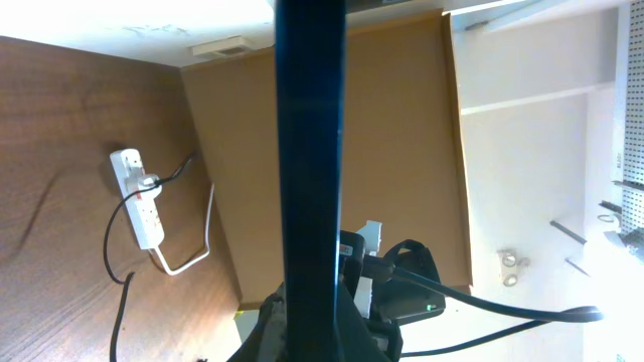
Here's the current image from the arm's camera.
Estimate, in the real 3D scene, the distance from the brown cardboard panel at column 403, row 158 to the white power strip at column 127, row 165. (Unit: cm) 70.3 centimetres.
